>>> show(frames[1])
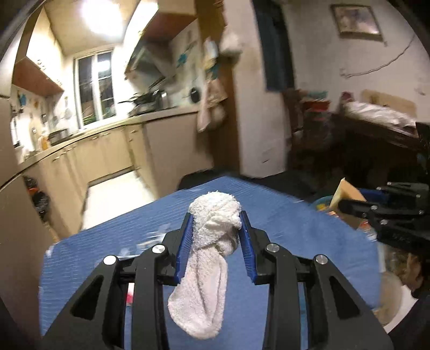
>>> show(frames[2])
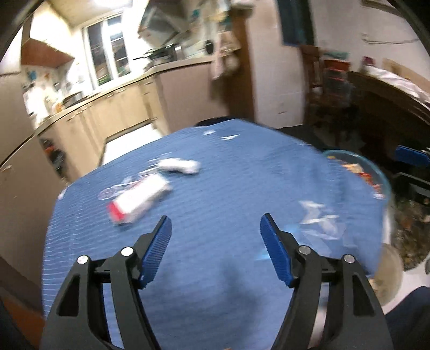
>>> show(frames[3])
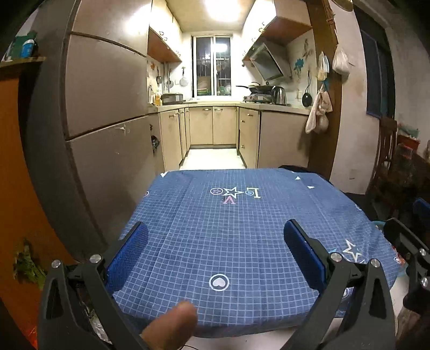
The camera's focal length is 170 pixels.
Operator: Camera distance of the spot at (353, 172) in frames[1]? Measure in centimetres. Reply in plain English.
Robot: I'd say 113.5 cm.
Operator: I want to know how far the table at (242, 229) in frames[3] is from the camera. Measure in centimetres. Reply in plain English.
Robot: 37.5 cm, roughly.
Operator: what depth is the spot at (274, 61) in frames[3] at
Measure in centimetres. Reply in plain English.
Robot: About 150.1 cm from the camera.
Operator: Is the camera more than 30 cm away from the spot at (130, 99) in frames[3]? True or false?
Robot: True.
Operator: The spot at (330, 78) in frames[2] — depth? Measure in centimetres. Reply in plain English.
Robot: 116.7 cm or so.
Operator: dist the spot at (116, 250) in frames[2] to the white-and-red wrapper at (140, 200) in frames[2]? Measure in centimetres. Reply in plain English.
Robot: About 9.9 cm.
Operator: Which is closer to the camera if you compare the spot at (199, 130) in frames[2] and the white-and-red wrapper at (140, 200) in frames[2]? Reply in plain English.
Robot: The nearer one is the white-and-red wrapper at (140, 200) in frames[2].
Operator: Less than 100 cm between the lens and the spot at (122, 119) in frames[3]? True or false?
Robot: True.
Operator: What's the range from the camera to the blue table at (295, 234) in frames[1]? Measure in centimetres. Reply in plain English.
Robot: About 38.9 cm.
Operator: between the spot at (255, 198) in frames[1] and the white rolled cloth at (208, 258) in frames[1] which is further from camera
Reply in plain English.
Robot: The spot at (255, 198) in frames[1], by depth.
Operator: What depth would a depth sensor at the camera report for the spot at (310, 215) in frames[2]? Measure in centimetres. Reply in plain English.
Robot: 22.6 cm.
